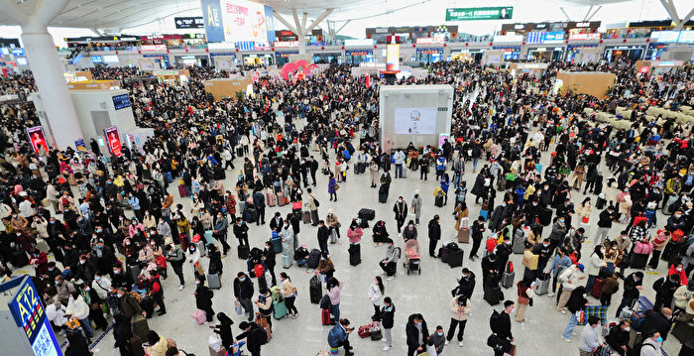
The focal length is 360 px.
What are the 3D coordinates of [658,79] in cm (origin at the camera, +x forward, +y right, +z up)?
(3409, 2977, 937)

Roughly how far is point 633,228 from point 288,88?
105ft

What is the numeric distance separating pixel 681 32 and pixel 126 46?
83.5 metres

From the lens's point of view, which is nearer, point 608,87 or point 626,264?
point 626,264

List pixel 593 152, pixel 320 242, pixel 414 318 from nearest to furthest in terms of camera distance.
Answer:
pixel 414 318, pixel 320 242, pixel 593 152

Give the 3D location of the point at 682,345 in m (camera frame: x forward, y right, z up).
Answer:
(6.07, 5.70, -2.85)

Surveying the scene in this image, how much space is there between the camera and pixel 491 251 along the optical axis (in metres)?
8.29

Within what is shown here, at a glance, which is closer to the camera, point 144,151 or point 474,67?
point 144,151

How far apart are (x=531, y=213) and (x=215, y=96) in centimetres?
3069

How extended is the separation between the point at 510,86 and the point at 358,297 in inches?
1141

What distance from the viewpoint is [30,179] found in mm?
13000

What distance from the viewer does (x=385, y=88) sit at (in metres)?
16.6

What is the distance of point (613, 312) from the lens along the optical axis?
7.41 m

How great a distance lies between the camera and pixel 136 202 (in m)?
11.1

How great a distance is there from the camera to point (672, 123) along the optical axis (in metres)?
18.4

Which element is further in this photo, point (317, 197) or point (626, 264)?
point (317, 197)

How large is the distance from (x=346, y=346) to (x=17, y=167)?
748 inches

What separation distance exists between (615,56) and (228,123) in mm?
60885

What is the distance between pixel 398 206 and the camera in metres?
10.0

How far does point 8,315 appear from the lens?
400 centimetres

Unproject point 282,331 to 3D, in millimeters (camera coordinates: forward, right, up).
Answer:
(7082, -1288, -3047)

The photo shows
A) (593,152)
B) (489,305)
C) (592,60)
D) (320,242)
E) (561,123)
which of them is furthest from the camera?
(592,60)

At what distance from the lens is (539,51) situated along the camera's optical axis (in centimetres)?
5581
